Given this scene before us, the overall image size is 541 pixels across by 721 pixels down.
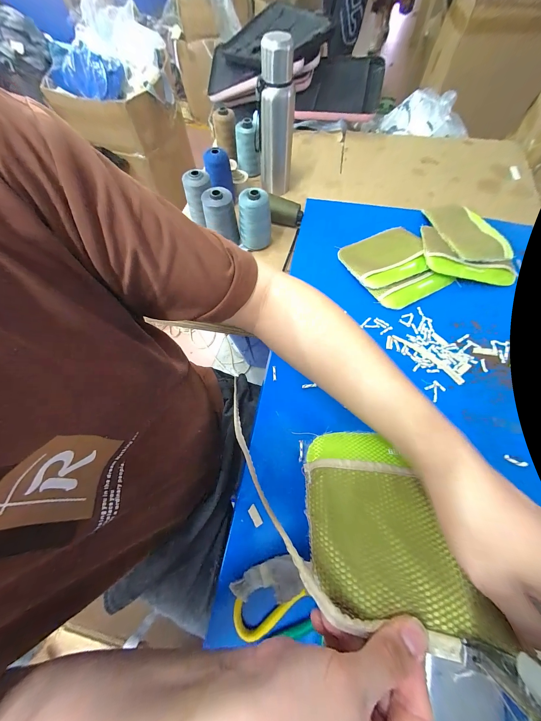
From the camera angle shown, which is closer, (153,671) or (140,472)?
(153,671)

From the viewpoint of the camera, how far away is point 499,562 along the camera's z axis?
0.141m

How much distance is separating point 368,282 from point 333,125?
2.178 ft

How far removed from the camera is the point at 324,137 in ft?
2.530

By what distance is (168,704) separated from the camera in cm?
14.8

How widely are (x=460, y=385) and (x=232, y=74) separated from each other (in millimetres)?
1159

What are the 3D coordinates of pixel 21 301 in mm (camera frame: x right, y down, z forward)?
(-152, -36, 143)

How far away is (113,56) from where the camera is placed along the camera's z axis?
0.977 m

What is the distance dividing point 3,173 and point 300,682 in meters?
0.323

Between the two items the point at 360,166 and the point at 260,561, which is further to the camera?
the point at 360,166

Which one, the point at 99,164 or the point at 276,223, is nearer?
the point at 99,164

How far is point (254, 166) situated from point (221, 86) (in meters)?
0.391

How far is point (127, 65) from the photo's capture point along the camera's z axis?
101.7 cm

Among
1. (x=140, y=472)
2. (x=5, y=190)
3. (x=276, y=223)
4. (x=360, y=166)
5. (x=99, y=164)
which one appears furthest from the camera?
(x=360, y=166)

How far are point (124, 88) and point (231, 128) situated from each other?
0.917 meters

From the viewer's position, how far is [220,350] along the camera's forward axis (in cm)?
129.9

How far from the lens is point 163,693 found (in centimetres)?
15.5

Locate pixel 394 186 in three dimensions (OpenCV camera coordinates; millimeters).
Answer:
(355, -499, 669)

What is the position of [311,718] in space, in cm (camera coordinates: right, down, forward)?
(2.1, 18.6, 12.1)

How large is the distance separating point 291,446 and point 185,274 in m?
0.292

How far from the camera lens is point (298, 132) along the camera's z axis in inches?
30.74

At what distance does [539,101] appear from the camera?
973 millimetres

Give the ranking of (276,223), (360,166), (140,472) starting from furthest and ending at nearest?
(360,166) → (276,223) → (140,472)
